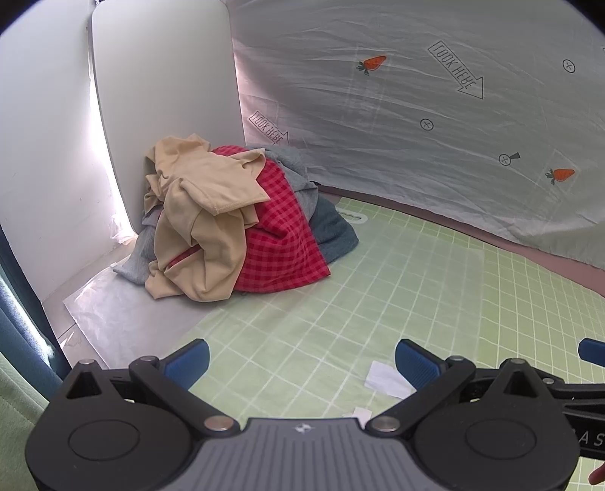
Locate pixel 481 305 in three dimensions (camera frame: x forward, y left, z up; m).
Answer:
(0.389, -0.290, -0.050)

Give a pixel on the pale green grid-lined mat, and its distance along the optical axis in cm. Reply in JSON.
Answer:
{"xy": [340, 302], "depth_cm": 40.7}

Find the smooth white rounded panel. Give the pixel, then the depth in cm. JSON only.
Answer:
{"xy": [163, 94], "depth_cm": 45.9}

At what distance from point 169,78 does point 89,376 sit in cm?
63.3

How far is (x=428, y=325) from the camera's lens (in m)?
0.367

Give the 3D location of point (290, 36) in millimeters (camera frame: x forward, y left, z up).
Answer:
(545, 29, 632)

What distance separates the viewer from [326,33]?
0.496 metres

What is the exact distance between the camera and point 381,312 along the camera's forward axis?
39.1 cm

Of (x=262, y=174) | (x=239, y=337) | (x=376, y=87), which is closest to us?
(x=239, y=337)

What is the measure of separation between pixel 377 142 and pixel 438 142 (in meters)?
0.158

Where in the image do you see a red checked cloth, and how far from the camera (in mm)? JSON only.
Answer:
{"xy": [280, 242], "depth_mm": 400}

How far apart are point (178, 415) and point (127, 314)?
41.2 cm

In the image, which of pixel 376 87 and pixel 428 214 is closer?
pixel 376 87

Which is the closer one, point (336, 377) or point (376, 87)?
point (336, 377)

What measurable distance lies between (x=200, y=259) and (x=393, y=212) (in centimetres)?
44.3

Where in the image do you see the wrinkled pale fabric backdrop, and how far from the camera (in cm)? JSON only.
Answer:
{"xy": [416, 132], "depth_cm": 56.2}

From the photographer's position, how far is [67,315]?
0.386 m

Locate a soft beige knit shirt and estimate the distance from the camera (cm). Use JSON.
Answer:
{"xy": [204, 212], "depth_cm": 35.0}

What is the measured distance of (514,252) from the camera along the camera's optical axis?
50.0cm

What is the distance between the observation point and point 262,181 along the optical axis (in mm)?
400

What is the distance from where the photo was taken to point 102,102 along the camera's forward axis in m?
0.372

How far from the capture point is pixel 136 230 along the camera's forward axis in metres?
0.569
